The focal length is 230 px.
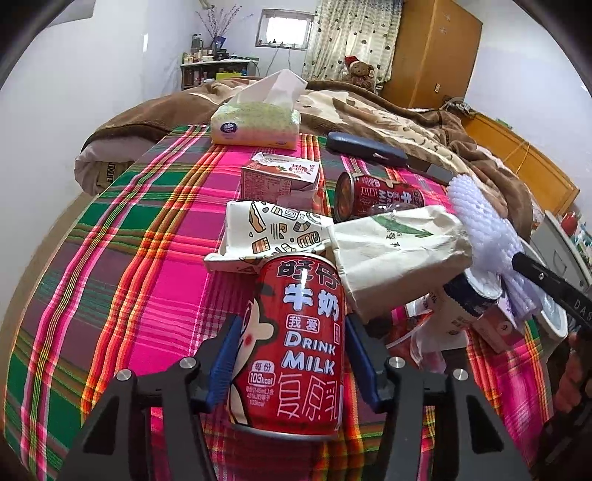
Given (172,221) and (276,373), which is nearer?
(276,373)

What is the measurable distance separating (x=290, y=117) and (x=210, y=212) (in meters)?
0.20

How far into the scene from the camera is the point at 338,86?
1.15 m

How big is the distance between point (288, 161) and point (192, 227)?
0.12 m

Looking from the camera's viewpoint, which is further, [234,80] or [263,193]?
[234,80]

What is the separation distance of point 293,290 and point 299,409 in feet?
0.16

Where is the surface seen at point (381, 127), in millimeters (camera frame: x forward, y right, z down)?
(801, 375, -566)

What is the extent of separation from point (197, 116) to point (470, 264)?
0.60 m

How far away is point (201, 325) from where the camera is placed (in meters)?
0.13

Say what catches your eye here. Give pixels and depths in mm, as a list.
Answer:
- upright red milk can [296, 348]: 81 mm
- printed paper bag [274, 229]: 151 mm
- small carton [279, 178]: 194 mm
- plain paper bag [392, 255]: 110 mm
- plaid cloth [130, 259]: 149 mm

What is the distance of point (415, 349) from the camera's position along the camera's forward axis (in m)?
0.11

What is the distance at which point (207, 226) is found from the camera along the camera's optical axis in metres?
0.19

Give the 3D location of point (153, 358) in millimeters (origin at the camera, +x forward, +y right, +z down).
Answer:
(108, -84, 59)

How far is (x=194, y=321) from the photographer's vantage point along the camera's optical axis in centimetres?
13.0

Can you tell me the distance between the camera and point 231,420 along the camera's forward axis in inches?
2.55

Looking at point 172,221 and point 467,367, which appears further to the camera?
point 172,221

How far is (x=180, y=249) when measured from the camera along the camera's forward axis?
6.50 inches

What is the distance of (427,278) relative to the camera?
0.347 feet
